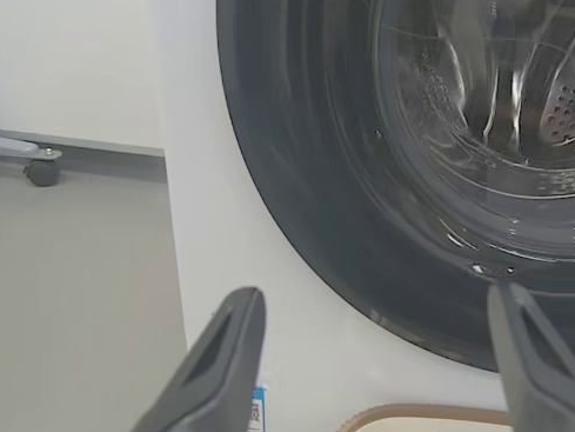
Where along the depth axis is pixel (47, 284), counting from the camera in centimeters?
86.3 cm.
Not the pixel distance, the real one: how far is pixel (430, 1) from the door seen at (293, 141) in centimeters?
I get 12.3 cm.
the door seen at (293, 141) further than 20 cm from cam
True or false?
True
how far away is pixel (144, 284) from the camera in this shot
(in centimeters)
I'd say 85.7 cm.
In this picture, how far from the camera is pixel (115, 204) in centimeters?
That's 104.9 cm.
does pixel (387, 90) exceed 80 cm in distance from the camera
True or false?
False
